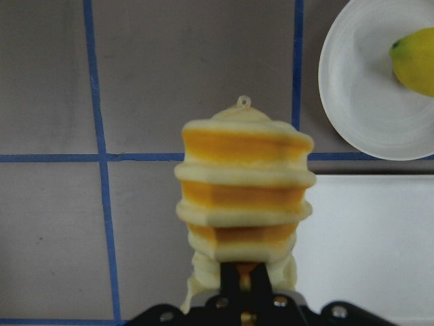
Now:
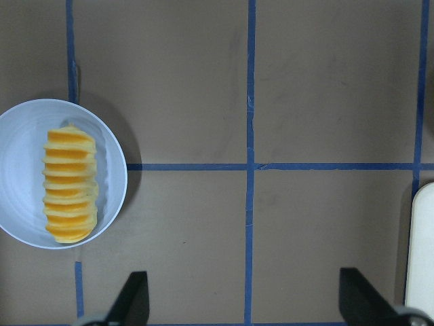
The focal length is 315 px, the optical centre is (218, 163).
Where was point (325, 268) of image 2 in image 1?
hidden
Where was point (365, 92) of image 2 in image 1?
[229, 69]
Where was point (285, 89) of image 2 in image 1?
[133, 67]
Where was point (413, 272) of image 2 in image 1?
hidden
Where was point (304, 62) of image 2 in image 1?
[153, 34]
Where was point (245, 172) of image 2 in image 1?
[97, 163]
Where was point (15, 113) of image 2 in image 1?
out of view
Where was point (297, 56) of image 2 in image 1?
[144, 27]
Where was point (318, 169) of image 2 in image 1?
[180, 159]
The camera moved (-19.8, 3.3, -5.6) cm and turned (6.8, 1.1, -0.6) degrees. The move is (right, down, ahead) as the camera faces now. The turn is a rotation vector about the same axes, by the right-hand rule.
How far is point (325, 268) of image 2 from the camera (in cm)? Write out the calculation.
In image 1: hidden, so can't triangulate
Depth ≈ 46.4 cm
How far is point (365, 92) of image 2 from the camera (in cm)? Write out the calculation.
In image 1: (229, 69)
Lens distortion: small
With the camera's turn undone = (229, 69) rotated by (-6.8, -1.1, 0.6) degrees = (223, 109)
Disparity in x = 223 - 365 = -142 px
Pixels from centre = 223 - 218 = 5 px
Depth = (focal length * move right - pixels from centre * move ahead) / disparity = (315 * (-19.8) - 5 * (-5.6)) / (-142) = (-6237 - (-28)) / (-142) = -6209 / (-142) = 43.7 cm
